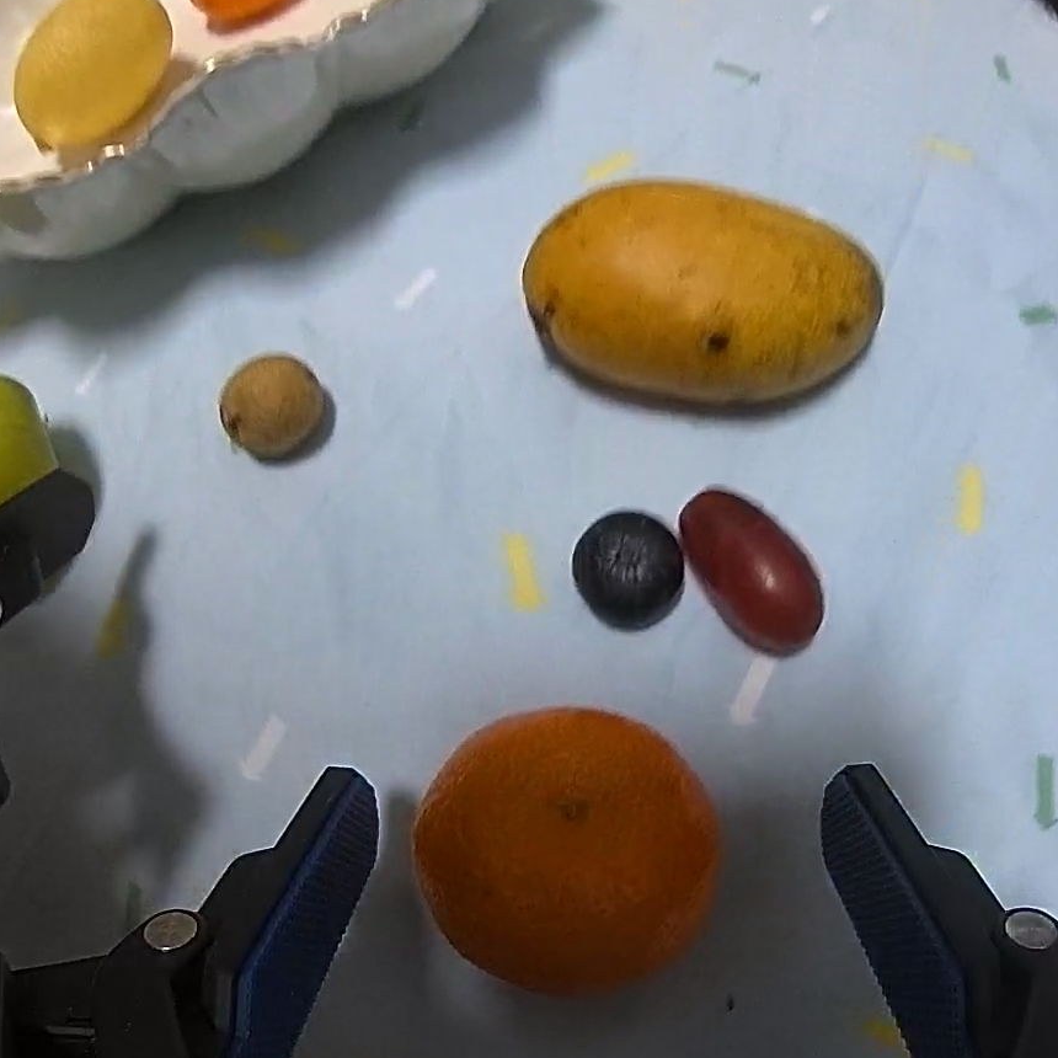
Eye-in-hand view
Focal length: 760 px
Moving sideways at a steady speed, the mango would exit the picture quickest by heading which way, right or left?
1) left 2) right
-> 2
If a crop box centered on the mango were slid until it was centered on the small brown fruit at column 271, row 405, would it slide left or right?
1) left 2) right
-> 1
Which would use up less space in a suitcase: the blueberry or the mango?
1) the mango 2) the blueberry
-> 2
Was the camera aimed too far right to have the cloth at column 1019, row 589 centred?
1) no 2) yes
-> 1
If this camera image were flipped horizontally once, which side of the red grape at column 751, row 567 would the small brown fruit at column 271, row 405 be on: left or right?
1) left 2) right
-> 2
